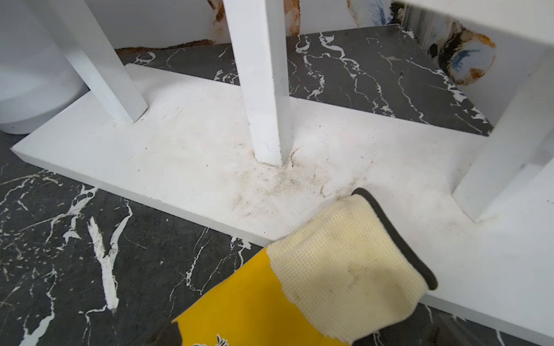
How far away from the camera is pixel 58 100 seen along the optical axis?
0.986ft

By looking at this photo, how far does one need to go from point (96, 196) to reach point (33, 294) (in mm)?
76

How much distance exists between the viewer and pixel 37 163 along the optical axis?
0.269 metres

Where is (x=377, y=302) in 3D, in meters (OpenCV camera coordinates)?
(0.054, 0.064, 0.135)

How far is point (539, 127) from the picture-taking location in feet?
0.383

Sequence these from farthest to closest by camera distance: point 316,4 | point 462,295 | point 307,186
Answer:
1. point 316,4
2. point 307,186
3. point 462,295

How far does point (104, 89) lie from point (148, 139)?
0.165 ft

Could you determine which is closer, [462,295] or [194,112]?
[462,295]

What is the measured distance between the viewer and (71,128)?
0.928ft

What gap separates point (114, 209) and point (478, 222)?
0.279 meters

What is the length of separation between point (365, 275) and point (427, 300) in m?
0.049

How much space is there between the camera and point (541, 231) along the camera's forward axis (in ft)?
0.529

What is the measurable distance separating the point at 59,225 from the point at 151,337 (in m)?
0.199

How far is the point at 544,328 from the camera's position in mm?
129

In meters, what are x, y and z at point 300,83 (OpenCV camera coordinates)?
(0.030, -0.100, 0.324)

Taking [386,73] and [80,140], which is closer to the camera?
[80,140]

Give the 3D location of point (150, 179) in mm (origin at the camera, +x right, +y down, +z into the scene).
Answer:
(-101, 5, 231)

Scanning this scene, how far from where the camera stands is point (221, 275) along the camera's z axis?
0.188m

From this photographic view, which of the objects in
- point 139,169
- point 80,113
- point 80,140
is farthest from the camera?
point 80,113

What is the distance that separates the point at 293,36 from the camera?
400 mm

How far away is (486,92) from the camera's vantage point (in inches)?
12.41

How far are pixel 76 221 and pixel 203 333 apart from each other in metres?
0.152

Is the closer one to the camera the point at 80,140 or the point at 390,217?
the point at 390,217
